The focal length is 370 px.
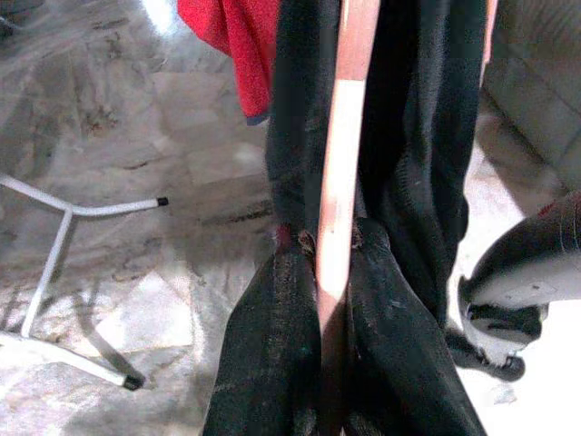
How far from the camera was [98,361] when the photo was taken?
2.699ft

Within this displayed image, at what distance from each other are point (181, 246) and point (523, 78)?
0.97 m

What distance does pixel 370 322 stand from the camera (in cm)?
6.1

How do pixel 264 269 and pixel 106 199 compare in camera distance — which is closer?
pixel 264 269

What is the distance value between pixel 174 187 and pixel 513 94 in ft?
3.17

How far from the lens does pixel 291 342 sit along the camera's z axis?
5.8cm

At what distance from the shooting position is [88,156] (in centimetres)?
118.2

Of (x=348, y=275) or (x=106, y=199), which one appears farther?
(x=106, y=199)

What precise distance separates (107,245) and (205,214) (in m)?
0.27

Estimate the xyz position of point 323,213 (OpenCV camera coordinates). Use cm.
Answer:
(0.6, 0.0, 7.8)

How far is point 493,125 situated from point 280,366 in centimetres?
118.6

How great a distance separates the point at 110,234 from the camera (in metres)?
1.00

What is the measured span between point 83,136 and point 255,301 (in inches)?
55.12

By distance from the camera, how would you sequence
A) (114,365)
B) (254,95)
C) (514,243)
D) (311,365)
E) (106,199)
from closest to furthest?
(311,365)
(514,243)
(254,95)
(114,365)
(106,199)

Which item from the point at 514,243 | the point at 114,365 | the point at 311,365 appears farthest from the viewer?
the point at 114,365

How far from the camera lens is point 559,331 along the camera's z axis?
2.392 feet

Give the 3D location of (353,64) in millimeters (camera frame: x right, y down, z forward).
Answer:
(14, -35, 86)

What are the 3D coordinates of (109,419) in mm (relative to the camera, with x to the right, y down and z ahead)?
(-383, 423, 756)

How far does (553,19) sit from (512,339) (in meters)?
0.74

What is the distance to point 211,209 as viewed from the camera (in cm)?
100.9

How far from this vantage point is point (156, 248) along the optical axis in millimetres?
959

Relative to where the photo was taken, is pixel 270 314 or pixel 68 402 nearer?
pixel 270 314

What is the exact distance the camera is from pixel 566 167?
0.90 meters
